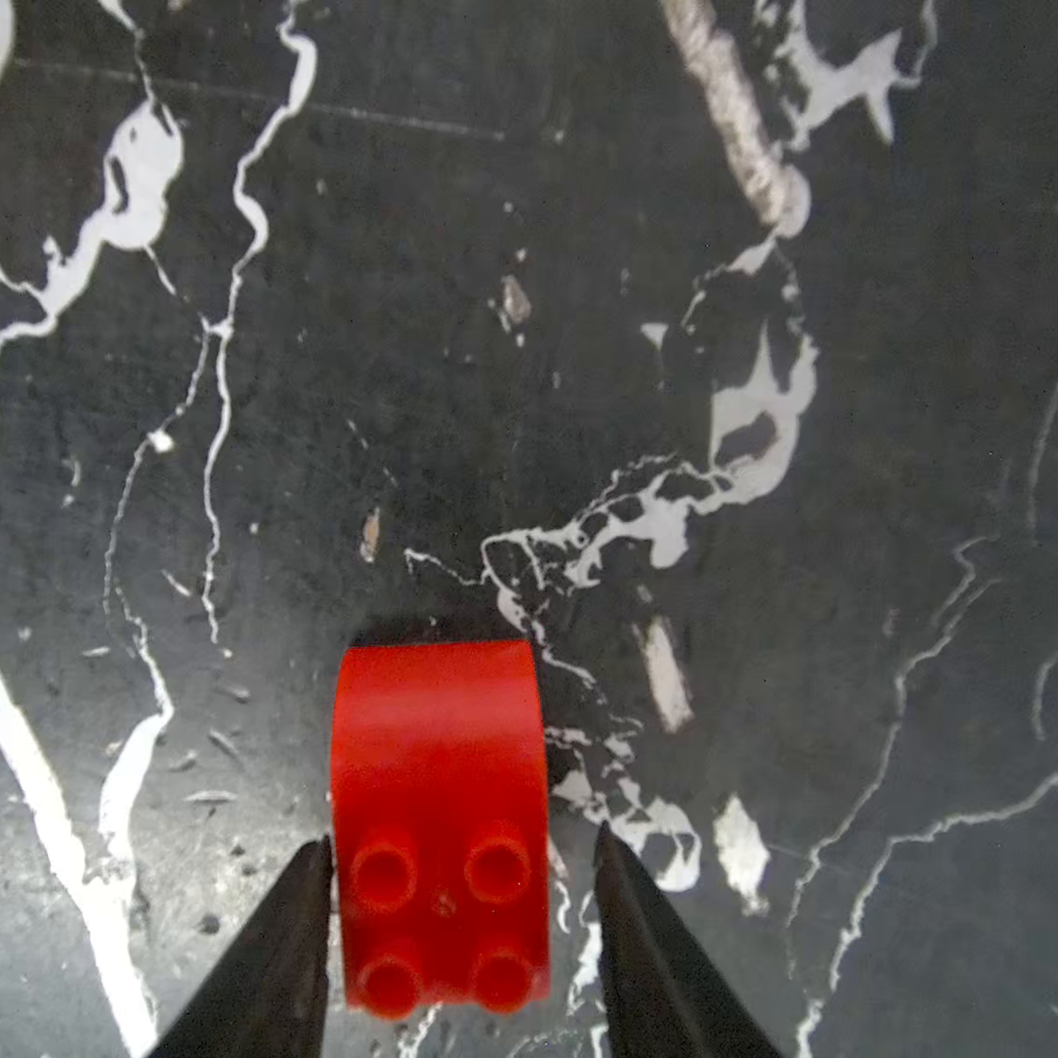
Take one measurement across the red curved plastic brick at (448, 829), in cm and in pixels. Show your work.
True size ≈ 3.1 cm
Opposite edges: (334, 835), (546, 824)
Apparent size = √((546 − 334)² + (835 − 824)²) = 212 px
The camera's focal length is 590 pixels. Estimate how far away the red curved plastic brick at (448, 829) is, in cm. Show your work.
Depth = focal length × true size / apparent size = 590 × 3.1 / 212 = 8.6 cm
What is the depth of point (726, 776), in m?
0.108
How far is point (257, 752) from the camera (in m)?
0.106
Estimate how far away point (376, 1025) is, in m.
0.113
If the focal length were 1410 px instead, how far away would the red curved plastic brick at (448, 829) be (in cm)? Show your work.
Depth = focal length × true size / apparent size = 1410 × 3.1 / 212 = 20.6 cm
